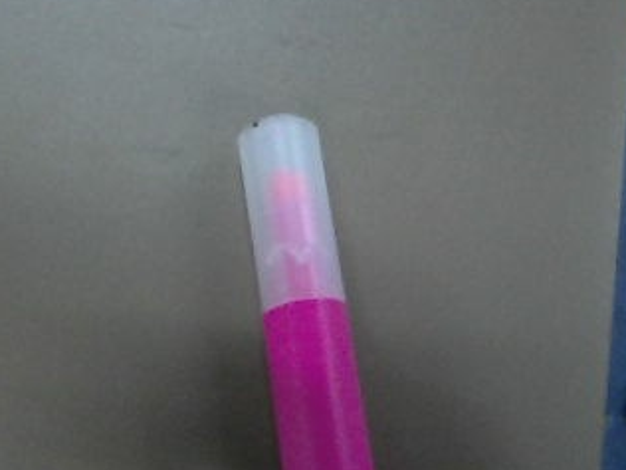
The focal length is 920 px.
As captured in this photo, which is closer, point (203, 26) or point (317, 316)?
point (317, 316)

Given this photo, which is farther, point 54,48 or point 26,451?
point 54,48

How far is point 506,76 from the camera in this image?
7.58 inches

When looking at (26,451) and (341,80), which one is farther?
(341,80)

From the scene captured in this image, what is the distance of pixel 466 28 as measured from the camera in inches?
7.69

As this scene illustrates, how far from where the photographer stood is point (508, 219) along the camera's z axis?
0.603 feet

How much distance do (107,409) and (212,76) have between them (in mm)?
70

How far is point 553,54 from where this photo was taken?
0.639 feet

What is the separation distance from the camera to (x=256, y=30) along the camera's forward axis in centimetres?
19.2

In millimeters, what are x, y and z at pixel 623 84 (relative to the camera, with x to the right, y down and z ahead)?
(65, -31, 194)

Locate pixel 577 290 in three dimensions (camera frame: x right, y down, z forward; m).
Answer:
(0.052, 0.011, 0.180)

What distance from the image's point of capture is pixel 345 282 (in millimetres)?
178

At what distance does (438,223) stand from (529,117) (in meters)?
0.03

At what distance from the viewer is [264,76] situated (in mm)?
189

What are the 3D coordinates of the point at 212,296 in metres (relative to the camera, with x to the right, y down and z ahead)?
(-0.019, 0.012, 0.176)

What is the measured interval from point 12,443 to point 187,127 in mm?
69

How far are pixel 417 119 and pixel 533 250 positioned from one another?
0.116ft

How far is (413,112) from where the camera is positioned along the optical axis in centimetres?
18.9

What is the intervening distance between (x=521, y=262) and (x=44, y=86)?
102 mm

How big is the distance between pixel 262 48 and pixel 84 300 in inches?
2.48

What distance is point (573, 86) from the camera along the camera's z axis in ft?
0.63
